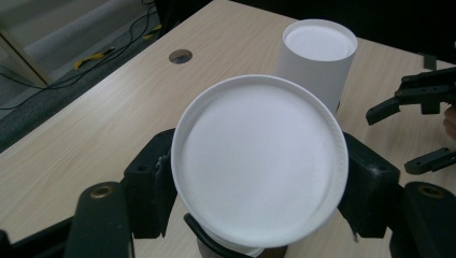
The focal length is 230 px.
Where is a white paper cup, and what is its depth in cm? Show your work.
Pixel: (318, 46)
Edge pixels: (280, 50), (347, 72)
Size in the image = √((347 − 280)² + (72 − 50)²) = 71 px
Physical size ≈ 5.2 cm
Distance = focal length × physical size / size in the image = 230 × 5.2 / 71 = 16.8 cm
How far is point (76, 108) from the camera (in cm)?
40.5
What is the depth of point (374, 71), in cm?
43.8
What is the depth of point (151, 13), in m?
1.810
